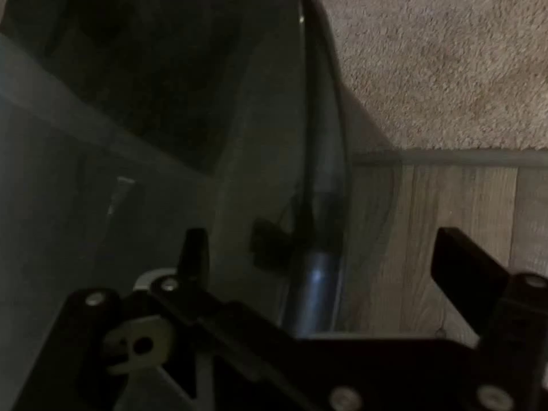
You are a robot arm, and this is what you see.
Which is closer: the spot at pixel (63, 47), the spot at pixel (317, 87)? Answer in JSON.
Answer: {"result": "spot at pixel (317, 87)"}
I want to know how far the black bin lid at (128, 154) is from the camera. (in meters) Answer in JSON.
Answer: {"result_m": 0.220}
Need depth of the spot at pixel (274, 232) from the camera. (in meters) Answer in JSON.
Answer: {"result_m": 0.193}
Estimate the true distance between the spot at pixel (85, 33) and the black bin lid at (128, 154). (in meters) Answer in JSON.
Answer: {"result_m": 0.086}
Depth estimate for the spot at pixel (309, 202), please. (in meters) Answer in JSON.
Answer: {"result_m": 0.191}
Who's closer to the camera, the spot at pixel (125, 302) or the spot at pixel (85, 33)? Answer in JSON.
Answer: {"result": "spot at pixel (125, 302)"}
